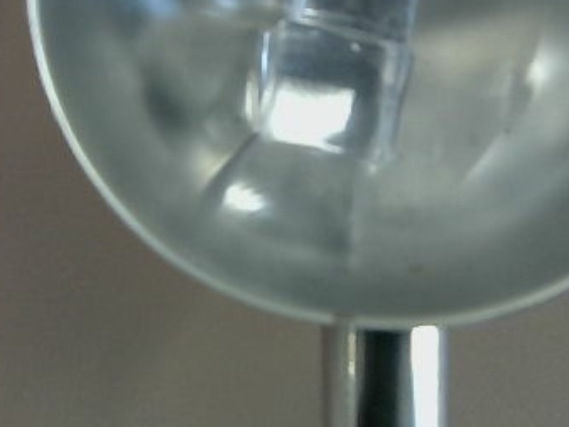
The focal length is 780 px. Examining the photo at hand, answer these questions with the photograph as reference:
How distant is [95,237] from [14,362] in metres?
0.061

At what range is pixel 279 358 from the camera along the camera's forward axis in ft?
1.007

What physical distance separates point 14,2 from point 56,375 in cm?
14.7

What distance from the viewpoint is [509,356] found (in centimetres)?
29.7

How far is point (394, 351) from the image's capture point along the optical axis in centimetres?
11.7

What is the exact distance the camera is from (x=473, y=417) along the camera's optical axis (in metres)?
0.302

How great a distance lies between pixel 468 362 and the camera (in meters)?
0.299

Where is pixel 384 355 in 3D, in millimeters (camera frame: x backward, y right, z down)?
(-117, 15, 21)

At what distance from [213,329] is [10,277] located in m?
0.083

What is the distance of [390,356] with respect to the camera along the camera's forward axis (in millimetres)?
117

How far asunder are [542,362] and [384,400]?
0.202 meters

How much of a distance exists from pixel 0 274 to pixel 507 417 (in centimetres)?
20.3

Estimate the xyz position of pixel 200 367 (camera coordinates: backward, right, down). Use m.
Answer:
(-0.311, -0.033, 0.059)

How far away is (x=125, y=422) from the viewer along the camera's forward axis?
12.49 inches

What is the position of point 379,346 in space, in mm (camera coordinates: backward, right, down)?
(-117, 14, 20)

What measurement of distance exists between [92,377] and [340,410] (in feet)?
0.717

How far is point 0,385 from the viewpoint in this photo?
1.051 ft

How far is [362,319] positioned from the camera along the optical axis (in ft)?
0.387
